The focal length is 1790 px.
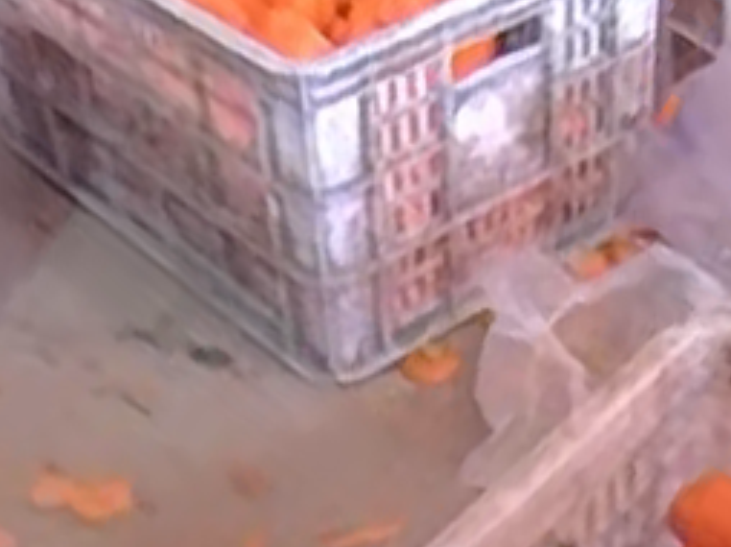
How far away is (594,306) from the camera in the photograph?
1.323m

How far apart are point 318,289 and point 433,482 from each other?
0.156m

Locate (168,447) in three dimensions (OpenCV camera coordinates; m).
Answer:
(-0.139, 0.123, 1.263)

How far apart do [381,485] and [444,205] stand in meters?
0.212

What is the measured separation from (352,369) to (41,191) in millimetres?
423

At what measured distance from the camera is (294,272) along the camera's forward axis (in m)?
1.255

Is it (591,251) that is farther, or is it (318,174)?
(591,251)

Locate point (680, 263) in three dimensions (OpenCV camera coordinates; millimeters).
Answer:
(226, -7, 1284)

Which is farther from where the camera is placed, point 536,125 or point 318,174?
point 536,125

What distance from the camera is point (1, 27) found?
150.8 centimetres

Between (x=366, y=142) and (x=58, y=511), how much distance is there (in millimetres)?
323

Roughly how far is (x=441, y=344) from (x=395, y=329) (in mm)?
35

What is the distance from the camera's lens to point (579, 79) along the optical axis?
4.353 ft

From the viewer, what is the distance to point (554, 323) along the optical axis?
132.7cm

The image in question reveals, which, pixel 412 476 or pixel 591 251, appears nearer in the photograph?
pixel 412 476

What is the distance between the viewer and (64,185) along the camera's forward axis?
1.542 meters

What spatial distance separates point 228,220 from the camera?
4.273ft

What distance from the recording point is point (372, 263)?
4.137ft

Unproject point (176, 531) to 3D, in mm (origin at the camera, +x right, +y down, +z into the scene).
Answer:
(-124, 170, 1185)

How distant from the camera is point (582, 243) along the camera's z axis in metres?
1.374

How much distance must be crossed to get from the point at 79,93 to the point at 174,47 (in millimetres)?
194
